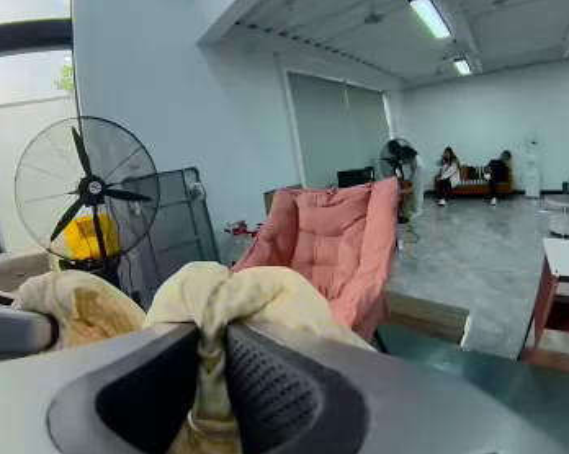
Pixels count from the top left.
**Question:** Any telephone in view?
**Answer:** no

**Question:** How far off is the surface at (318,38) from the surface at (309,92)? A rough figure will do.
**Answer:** 3 feet

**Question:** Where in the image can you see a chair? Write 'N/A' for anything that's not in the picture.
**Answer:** (331,242)

